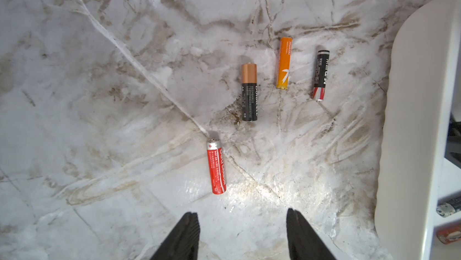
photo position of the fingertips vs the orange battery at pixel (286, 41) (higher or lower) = lower
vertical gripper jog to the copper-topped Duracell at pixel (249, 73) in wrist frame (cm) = up 4.4
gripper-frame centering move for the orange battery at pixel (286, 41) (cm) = right 3.8, up 6.8
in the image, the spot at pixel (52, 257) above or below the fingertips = below
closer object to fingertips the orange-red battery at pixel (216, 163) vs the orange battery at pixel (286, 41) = orange-red battery
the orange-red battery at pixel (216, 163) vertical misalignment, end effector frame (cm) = down 2.8
